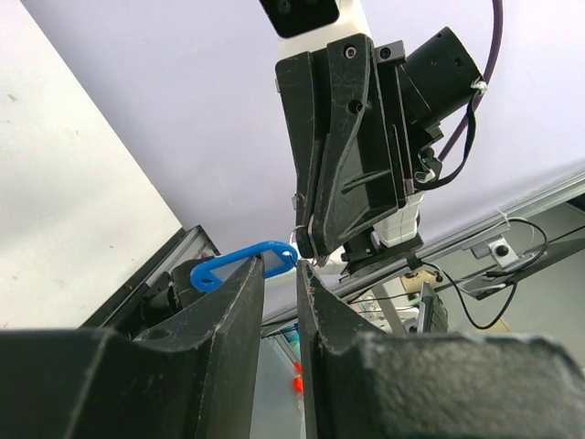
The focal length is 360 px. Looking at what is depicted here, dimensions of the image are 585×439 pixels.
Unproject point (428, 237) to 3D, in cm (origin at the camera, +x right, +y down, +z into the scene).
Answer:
(30.0, 3.0, 78.2)

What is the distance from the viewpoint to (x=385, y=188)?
0.694ft

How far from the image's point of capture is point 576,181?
26.89 inches

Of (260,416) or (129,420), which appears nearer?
(129,420)

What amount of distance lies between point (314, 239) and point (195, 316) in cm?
8.0

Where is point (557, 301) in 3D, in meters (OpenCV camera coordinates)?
(2.092, 0.610, 2.786)

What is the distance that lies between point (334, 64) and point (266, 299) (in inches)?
29.20

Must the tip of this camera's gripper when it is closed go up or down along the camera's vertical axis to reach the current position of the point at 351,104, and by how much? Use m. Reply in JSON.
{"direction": "up", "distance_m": 0.079}

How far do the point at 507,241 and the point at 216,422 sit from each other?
0.817 metres

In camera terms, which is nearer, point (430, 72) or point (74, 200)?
point (430, 72)

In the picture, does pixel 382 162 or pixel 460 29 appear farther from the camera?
pixel 460 29

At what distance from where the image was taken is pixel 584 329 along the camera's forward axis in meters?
2.498

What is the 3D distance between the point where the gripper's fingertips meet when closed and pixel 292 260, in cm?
1.1

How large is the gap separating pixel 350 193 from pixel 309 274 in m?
0.082

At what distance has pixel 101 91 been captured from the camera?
0.746 meters

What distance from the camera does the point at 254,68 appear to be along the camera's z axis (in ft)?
2.308

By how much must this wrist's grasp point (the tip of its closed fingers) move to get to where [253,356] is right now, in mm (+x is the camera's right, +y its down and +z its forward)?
(-7, 27, -30)

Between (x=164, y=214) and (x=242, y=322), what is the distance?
0.696m

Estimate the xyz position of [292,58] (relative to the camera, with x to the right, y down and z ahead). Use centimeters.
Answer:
(0.1, -9.5, 20.6)

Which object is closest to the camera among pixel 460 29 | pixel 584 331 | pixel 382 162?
pixel 382 162

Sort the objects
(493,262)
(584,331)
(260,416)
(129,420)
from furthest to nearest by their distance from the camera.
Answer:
(584,331), (493,262), (260,416), (129,420)

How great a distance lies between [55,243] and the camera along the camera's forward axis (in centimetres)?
47.9

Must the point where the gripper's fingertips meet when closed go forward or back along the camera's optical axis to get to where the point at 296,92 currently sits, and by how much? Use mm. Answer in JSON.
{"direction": "forward", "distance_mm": 53}

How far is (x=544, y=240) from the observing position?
0.685 metres

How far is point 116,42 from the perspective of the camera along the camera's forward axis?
0.710 metres

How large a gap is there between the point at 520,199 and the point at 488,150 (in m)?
0.123

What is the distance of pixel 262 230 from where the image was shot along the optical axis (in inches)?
32.35
